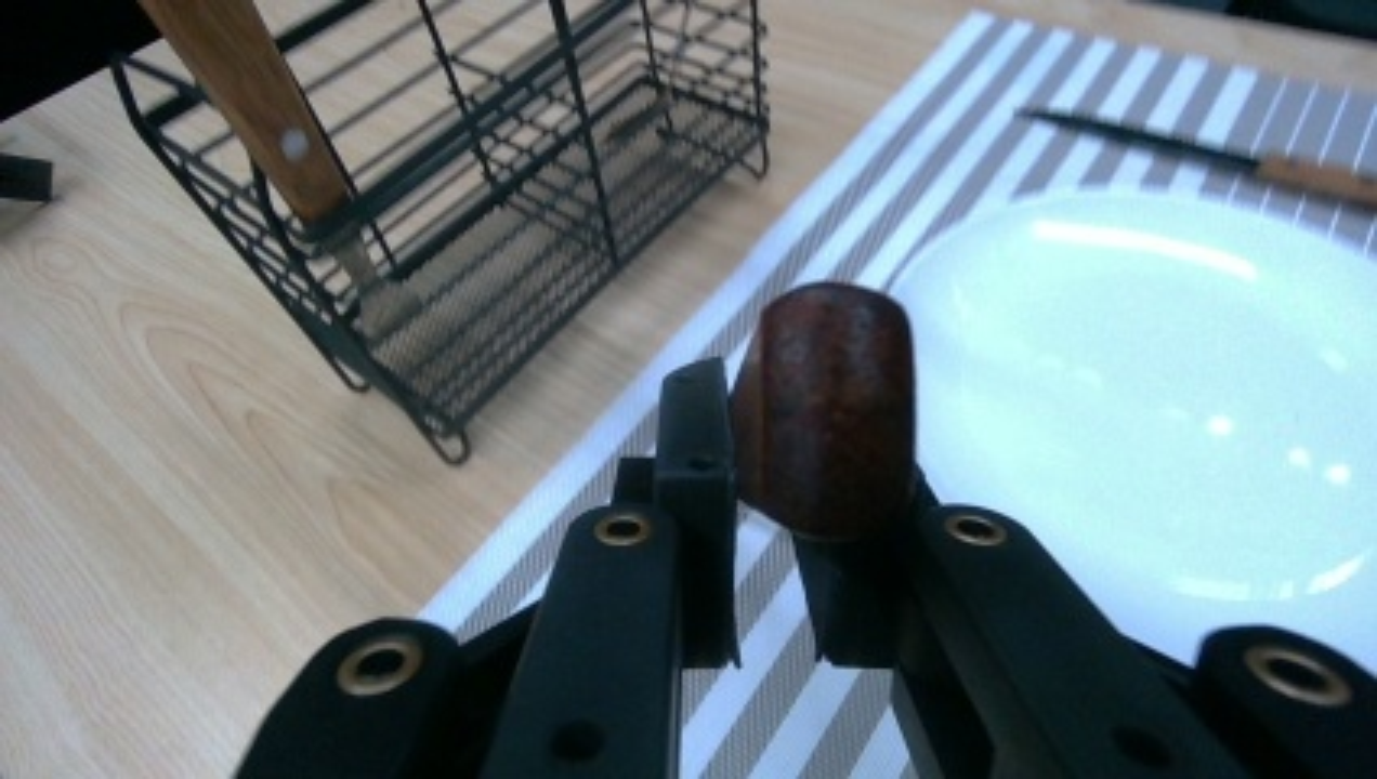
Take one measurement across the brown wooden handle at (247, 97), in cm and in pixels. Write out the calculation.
Physical span ≈ 1.5 cm
Endpoints: (224, 115), (287, 69)
Apparent span = √((287 − 224)² + (115 − 69)²) = 78 px
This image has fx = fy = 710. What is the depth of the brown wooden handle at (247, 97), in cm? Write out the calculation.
Distance = focal length × physical span / apparent span = 710 × 1.5 / 78 = 13.7 cm
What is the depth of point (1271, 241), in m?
0.270
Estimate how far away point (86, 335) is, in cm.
33.9
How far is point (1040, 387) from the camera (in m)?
0.260
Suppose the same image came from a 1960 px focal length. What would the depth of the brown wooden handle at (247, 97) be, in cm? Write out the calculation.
Distance = focal length × physical span / apparent span = 1960 × 1.5 / 78 = 37.7 cm
